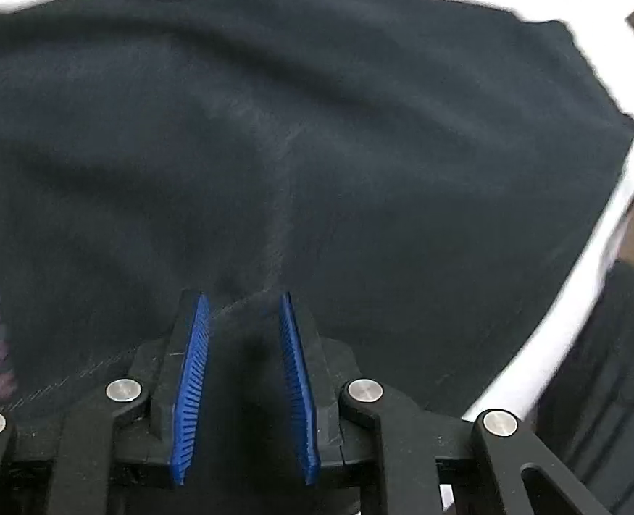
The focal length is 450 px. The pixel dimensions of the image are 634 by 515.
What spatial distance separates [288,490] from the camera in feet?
0.429

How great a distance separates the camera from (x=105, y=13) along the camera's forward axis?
0.159 meters

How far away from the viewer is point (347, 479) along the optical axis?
73mm

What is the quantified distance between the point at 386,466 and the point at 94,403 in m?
0.051

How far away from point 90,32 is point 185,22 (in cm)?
4.4

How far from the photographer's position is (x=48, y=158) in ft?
0.427

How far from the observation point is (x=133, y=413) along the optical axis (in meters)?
0.073

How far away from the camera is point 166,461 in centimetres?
6.7

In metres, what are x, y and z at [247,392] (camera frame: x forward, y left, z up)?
(0.138, 0.021, -0.043)

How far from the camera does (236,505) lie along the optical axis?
12.6cm

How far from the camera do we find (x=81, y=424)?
6.5 centimetres

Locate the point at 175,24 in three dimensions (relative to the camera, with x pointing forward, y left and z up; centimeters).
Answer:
(17.4, 6.1, 10.3)

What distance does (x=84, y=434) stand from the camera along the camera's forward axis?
63mm

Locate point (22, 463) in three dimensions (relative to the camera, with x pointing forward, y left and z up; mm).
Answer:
(59, 48, -38)
